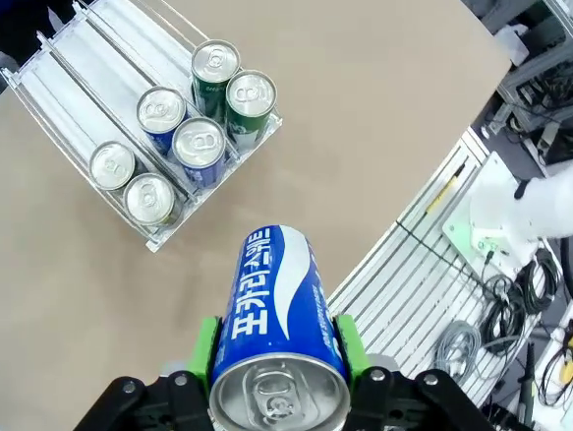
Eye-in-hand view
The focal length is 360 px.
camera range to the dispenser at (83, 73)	0.439 meters.
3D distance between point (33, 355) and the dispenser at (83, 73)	0.429 meters.
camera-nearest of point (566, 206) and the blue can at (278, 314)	The blue can at (278, 314).
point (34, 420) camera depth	0.387 meters.
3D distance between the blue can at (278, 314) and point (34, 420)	0.556 meters.
